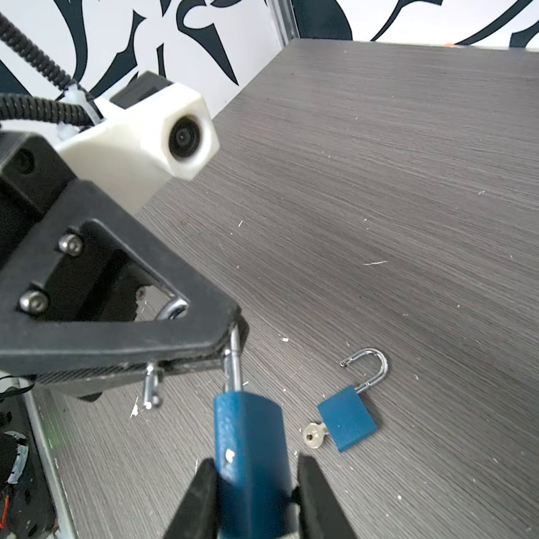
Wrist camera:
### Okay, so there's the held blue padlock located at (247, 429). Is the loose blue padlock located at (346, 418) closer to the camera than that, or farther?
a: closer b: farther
b: farther

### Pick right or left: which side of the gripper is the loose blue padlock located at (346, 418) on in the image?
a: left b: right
b: right

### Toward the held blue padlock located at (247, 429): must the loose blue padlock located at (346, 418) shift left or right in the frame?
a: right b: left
b: left

